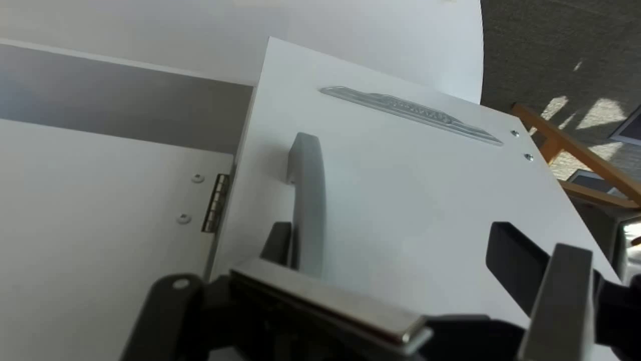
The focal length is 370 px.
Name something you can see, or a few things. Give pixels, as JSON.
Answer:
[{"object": "grey handle", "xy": [310, 201]}]

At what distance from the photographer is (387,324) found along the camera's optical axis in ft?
0.253

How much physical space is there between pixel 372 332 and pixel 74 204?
0.194 metres

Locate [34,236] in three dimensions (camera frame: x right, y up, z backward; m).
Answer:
(-0.146, -0.027, -0.186)

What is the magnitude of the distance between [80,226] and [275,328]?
15.3 centimetres

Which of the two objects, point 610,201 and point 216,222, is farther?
point 610,201

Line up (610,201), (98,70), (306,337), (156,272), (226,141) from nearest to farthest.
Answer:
(306,337) < (156,272) < (98,70) < (226,141) < (610,201)

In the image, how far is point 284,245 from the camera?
0.452 feet

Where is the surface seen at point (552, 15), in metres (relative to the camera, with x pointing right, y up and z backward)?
(0.688, 0.501, -1.097)

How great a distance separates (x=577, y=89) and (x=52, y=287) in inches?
60.08

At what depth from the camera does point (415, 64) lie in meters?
0.377

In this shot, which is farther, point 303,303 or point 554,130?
point 554,130

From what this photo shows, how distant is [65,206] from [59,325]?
0.068 meters

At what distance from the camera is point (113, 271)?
180 millimetres

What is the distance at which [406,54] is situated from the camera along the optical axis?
14.57 inches

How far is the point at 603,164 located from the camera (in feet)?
3.427

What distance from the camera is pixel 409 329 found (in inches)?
2.97

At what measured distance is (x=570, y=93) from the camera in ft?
4.173
